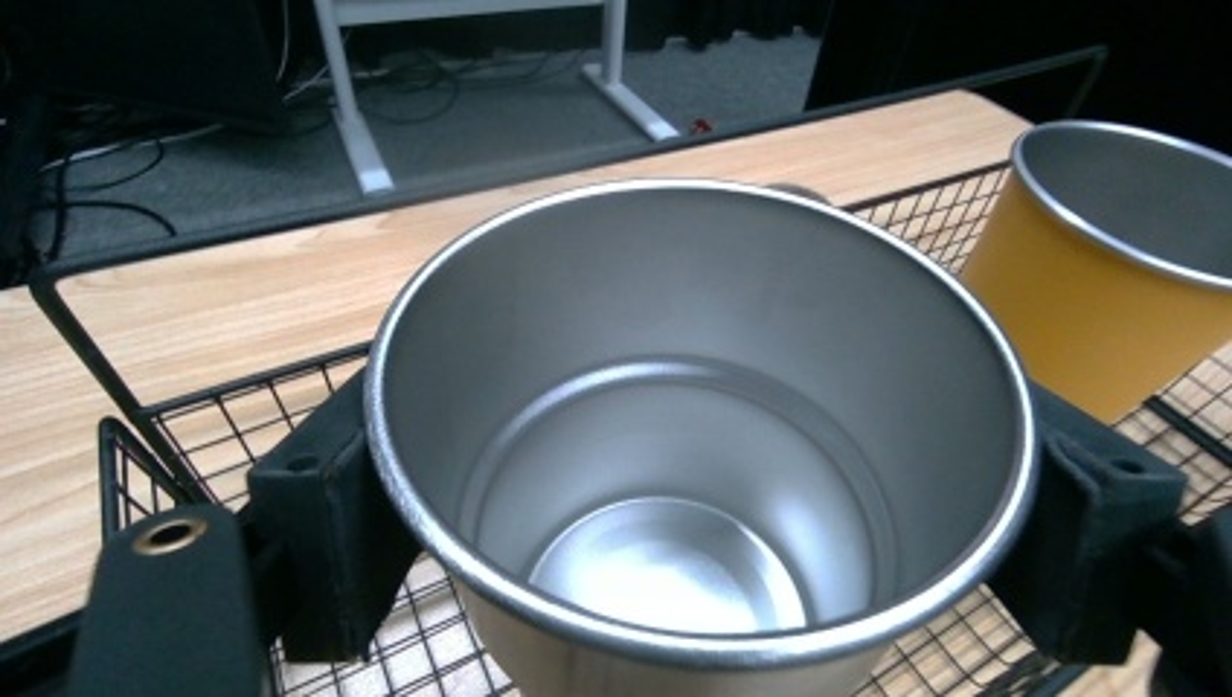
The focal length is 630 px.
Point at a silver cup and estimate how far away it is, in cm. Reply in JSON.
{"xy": [698, 437], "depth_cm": 13.3}
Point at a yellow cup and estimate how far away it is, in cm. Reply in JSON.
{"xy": [1105, 274], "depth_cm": 16.8}
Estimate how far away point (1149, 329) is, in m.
0.172
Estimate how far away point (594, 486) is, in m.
0.140
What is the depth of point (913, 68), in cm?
118.4
